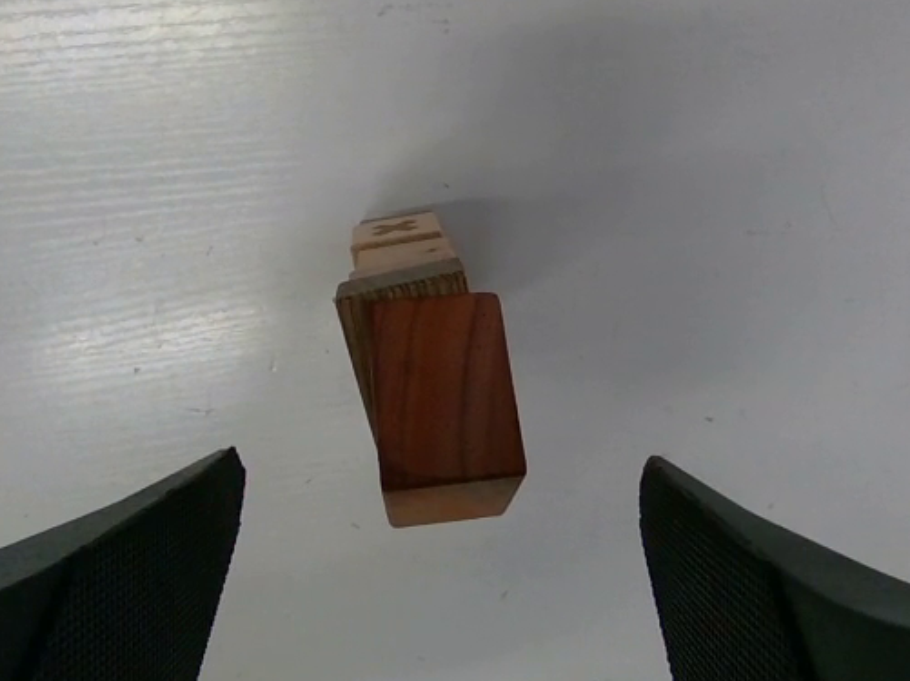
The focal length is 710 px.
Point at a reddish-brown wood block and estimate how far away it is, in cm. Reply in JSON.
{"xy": [445, 425], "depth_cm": 17.1}
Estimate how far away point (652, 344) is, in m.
0.319
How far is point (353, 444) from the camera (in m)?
0.322
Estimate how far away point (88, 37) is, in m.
0.244
